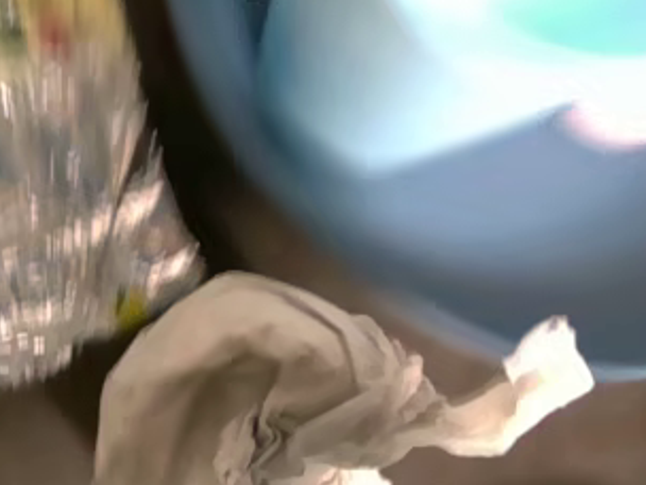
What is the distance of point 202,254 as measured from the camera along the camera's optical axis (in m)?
0.174

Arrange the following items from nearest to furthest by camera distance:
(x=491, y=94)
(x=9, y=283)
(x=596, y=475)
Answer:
1. (x=491, y=94)
2. (x=9, y=283)
3. (x=596, y=475)

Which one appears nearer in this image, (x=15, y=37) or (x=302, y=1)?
(x=302, y=1)

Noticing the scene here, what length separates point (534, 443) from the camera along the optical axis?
19.9cm

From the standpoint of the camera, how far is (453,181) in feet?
0.666

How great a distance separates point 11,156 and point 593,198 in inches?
6.40

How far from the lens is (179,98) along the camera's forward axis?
18.1cm

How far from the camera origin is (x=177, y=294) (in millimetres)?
160

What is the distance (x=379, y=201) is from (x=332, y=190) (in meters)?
0.015

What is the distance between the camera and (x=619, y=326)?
0.572ft

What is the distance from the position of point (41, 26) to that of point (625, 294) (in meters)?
0.162

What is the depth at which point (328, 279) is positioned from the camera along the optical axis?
18.6cm

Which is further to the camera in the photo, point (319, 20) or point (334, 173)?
point (334, 173)

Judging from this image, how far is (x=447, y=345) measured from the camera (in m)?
0.195

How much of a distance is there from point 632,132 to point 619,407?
0.262ft

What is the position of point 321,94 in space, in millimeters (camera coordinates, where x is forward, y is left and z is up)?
(152, 1, 31)

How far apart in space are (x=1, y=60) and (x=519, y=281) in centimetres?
14.4

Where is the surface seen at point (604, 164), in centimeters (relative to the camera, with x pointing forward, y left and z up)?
(21.8, -8.2, 2.3)

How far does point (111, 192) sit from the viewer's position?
15.8 centimetres

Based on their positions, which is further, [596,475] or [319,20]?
[596,475]

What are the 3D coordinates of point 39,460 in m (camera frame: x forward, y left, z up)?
(0.150, 0.066, -0.050)

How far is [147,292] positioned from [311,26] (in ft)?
0.221

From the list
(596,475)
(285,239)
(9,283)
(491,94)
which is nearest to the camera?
(491,94)
